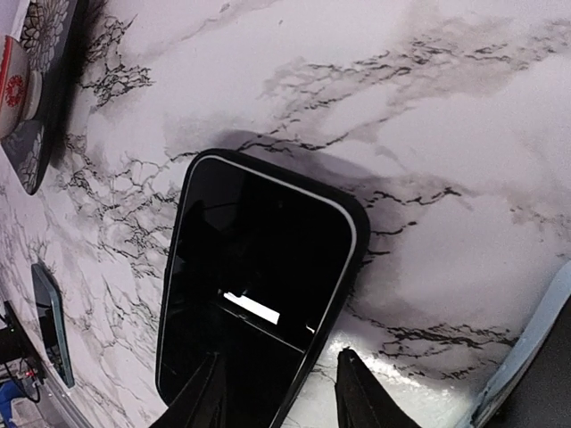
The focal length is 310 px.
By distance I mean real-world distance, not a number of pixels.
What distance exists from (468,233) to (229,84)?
107mm

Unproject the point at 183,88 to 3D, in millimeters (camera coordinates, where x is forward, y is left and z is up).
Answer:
(134, 45, 59)

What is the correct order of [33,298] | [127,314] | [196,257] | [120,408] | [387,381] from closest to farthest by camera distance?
[387,381], [196,257], [127,314], [120,408], [33,298]

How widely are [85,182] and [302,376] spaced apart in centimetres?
18.7

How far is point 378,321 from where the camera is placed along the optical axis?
100 mm

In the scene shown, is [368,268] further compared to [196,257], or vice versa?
[196,257]

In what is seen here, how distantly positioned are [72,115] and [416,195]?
239 millimetres

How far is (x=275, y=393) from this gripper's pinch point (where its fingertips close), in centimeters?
2.6

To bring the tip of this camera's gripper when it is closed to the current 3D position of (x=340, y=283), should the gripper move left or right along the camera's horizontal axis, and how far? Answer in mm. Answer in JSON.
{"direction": "right", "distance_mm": 18}

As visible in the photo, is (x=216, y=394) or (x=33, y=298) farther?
(x=33, y=298)

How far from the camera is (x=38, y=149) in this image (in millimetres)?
212

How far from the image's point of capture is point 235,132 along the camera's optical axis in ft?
0.399

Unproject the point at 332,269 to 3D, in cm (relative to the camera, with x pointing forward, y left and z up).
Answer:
(9.3, -1.7, -1.8)

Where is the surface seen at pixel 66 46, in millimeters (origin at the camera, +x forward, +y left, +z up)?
(156, 146, 114)

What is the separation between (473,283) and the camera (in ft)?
0.274

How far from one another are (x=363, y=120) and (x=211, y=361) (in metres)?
0.091

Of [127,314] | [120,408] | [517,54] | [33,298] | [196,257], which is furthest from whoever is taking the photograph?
[33,298]

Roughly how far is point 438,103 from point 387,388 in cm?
10.3

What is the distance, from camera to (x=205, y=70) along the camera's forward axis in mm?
127

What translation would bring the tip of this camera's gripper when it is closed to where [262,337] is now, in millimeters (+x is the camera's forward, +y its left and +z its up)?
(15, 7, 5)

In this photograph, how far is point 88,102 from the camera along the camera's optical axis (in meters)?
0.181

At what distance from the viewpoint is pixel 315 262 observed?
0.096 meters

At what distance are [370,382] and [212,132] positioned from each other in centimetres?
11.1

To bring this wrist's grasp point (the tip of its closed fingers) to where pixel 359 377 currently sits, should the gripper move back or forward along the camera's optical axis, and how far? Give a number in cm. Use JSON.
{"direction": "back", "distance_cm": 2.0}

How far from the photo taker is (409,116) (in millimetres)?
89

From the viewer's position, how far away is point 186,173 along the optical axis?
4.75 inches

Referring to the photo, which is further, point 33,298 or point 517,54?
point 33,298
